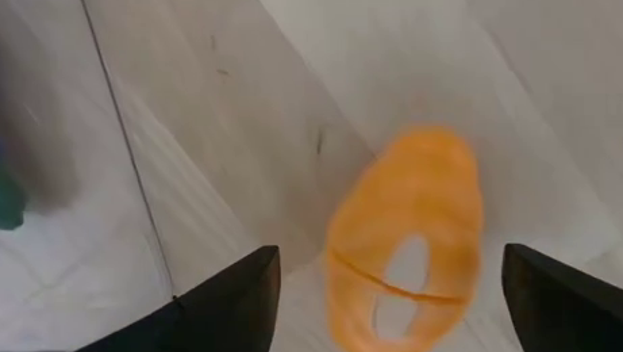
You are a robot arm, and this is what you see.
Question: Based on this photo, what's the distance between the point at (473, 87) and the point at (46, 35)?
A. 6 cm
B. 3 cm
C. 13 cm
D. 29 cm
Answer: C

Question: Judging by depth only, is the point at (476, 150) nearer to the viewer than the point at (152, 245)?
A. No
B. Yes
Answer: B

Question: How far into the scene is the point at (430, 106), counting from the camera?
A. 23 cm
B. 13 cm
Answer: B

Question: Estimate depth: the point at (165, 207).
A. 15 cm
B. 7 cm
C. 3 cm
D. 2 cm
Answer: A

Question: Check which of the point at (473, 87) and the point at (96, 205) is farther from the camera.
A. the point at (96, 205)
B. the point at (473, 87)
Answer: A

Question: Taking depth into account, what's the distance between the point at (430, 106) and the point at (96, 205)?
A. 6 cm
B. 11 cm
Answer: B

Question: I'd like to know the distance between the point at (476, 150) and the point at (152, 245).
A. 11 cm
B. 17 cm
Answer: A

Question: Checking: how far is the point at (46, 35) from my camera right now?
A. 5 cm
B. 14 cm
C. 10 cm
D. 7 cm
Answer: B

